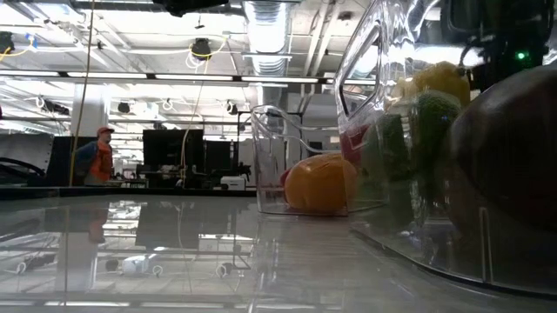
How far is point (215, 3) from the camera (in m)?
0.431
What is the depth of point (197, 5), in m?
0.432
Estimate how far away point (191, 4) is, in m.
0.431
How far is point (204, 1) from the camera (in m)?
0.430
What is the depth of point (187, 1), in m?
0.430
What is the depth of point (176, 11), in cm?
44.9
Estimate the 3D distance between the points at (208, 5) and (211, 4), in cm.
0.6
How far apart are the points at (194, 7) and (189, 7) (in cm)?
0.8
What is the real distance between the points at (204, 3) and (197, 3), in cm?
0.9
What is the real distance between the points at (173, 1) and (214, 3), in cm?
6.2
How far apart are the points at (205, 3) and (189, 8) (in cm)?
2.7
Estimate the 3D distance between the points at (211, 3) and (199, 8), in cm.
2.0
